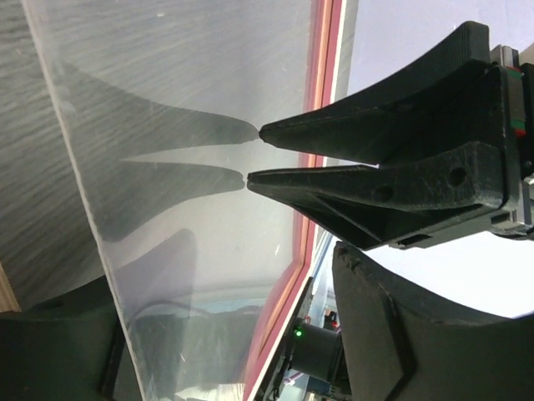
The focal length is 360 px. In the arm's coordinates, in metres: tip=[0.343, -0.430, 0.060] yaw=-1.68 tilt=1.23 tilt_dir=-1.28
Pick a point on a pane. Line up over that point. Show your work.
Pane: at (173, 73)
Where the gripper would land: (169, 224)
Gap right in the picture ≈ 0.013 m
Gap up in the picture ≈ 0.064 m
Picture right, in the arm's axes = (cos(yaw), sin(yaw)) = (cos(-1.68), sin(-1.68)) = (-0.109, -0.994)
Picture up, in the arm's axes = (-sin(yaw), cos(yaw)) = (0.994, -0.109)
Move = gap right × picture right + gap up × picture up = 0.013 × (-0.109, -0.994) + 0.064 × (0.994, -0.109) = (0.062, -0.020) m
New position = tip + move = (0.343, -0.430) + (0.062, -0.020) = (0.405, -0.450) m
Length of the move = √(0.062² + (-0.020)²) = 0.065 m
Lined up already (within 0.02 m)? 0.065 ≥ 0.02, so no
